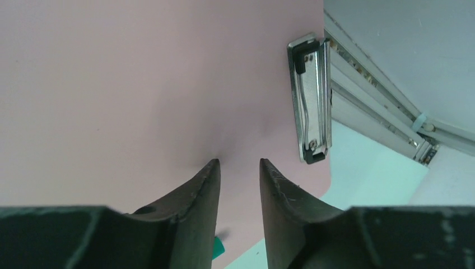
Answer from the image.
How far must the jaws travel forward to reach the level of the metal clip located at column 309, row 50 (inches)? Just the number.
2.0
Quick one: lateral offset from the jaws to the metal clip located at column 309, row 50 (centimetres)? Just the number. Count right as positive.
4.4
